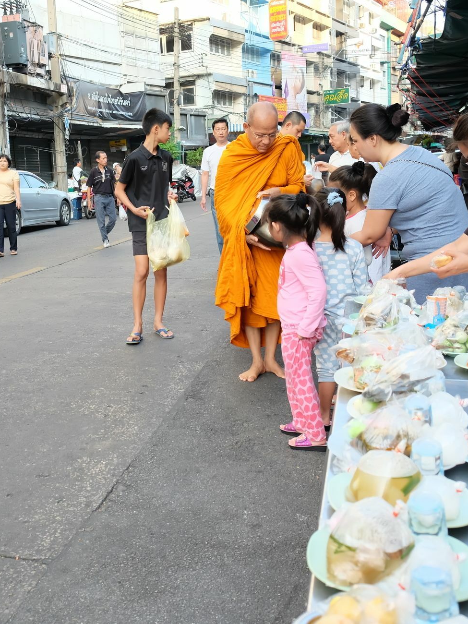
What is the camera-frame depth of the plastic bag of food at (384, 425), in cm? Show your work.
Opposite edges: (346, 427), (422, 427)
True size parallel to the image plane ≈ 17.1 cm
Size in pixels = 422 - 346 = 76 px
Focal length ≈ 680 px
Distance from the camera = focal length · true size / size in pixels = 680 · 17.1 / 76 = 153.0 cm
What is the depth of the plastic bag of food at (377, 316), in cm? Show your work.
Opposite edges: (357, 320), (399, 320)
True size parallel to the image plane ≈ 15.3 cm
Size in pixels = 399 - 357 = 42 px
Distance from the camera = focal length · true size / size in pixels = 680 · 15.3 / 42 = 247.7 cm
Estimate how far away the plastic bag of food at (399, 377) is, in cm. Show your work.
Opposite edges: (363, 396), (442, 354)
True size parallel to the image plane ≈ 24.3 cm
Size in pixels = √((442 - 363)² + (396 - 354)²) = 89 px
Distance from the camera = focal length · true size / size in pixels = 680 · 24.3 / 89 = 185.7 cm
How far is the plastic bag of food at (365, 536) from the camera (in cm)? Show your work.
Opposite edges: (370, 497), (370, 583)
True size parallel to the image plane ≈ 14.5 cm
Size in pixels = 583 - 497 = 86 px
Distance from the camera = focal length · true size / size in pixels = 680 · 14.5 / 86 = 114.7 cm
